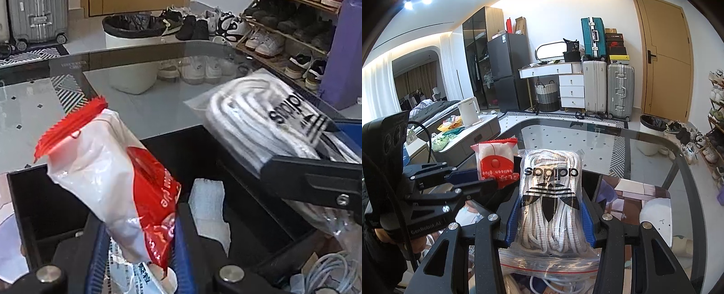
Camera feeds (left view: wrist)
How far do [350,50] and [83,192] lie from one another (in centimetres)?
144.7

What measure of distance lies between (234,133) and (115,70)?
16.22 inches

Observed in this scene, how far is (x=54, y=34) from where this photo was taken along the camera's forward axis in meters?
1.645

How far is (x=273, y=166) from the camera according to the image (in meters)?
0.129

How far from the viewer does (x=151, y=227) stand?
0.358 ft

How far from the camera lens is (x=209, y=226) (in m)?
0.207

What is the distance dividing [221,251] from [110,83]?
1.365 ft

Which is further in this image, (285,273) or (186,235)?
(285,273)

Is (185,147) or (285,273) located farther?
(185,147)

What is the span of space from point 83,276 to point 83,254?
10mm

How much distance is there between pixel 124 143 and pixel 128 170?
0.048 feet

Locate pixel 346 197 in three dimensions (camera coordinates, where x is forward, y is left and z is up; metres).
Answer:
(0.108, -0.063, -0.019)

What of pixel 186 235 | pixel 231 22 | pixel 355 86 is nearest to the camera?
pixel 186 235

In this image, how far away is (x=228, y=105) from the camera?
13.9cm

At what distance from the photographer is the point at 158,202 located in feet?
0.367

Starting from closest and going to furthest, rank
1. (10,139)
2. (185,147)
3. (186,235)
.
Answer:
(186,235) < (185,147) < (10,139)

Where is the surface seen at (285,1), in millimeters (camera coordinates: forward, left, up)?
(1618, -620, 816)

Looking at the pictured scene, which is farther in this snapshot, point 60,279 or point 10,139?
point 10,139

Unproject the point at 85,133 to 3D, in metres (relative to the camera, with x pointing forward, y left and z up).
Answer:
(0.113, 0.035, 0.005)

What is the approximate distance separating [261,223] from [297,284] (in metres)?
0.065

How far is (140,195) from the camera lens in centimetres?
10.9

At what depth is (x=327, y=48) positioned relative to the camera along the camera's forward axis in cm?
137.5

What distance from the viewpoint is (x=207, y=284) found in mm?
81
